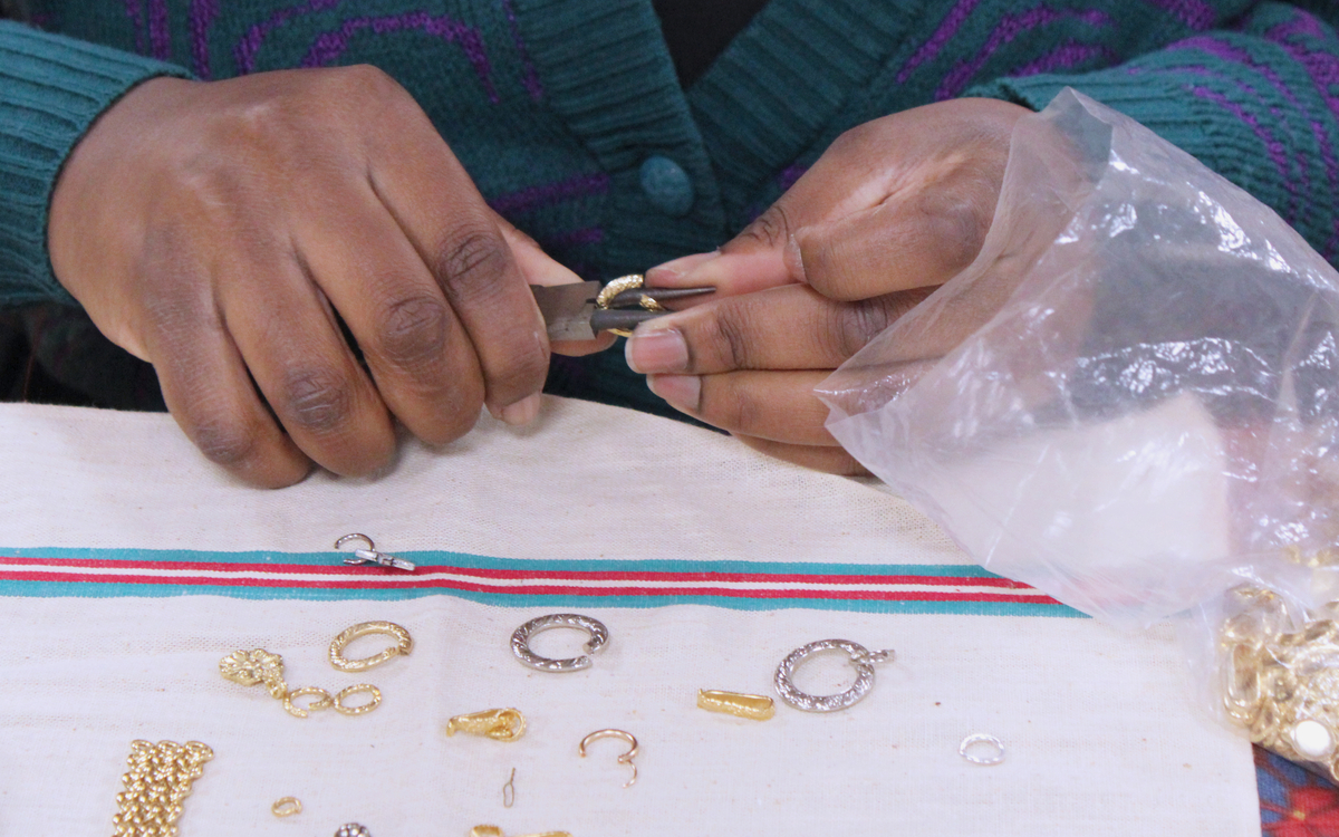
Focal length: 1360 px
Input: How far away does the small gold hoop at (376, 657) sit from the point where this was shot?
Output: ~291 millimeters
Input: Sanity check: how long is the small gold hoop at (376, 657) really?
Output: ~18 millimeters
